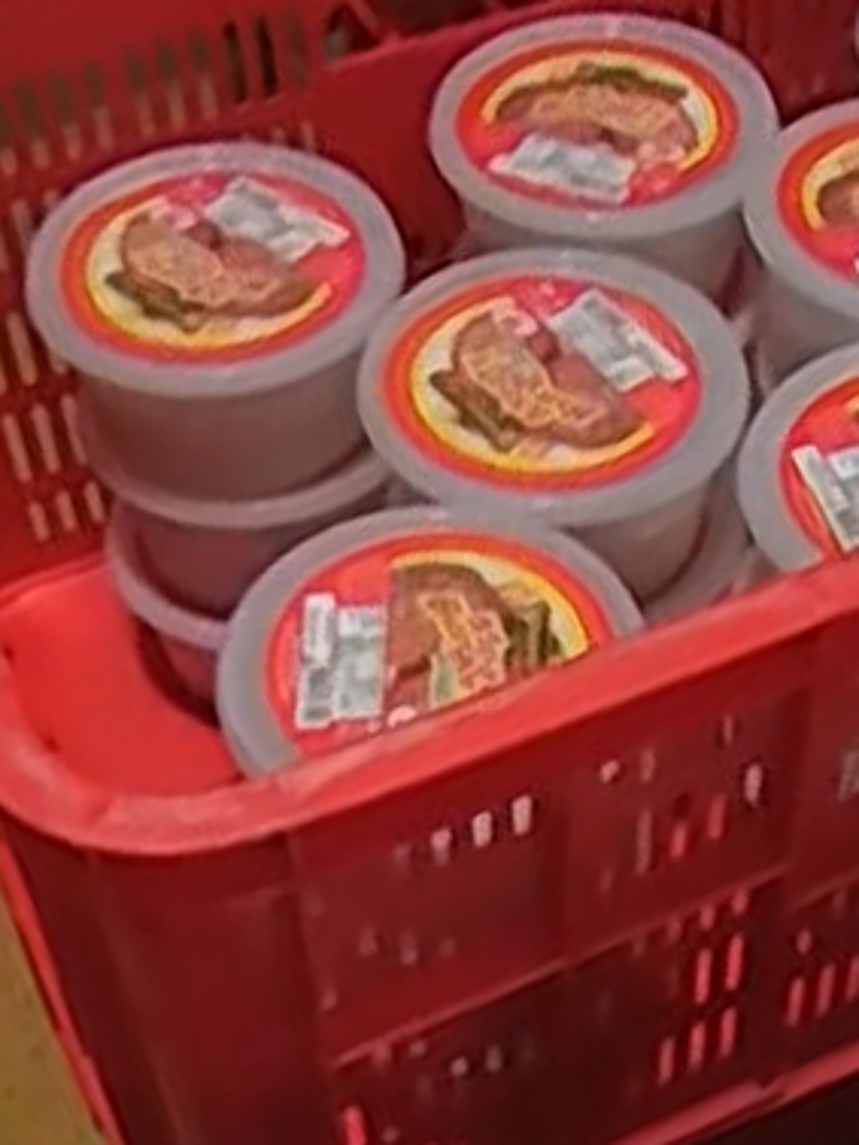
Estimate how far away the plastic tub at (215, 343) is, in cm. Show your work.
Edges: (25, 287), (403, 287)
Actual span ≈ 12.6 cm
Span in pixels = 403 - 25 = 378 px
Focal length ≈ 2230 px
Depth = focal length * actual span / span in pixels = 2230 * 12.6 / 378 = 74.3 cm
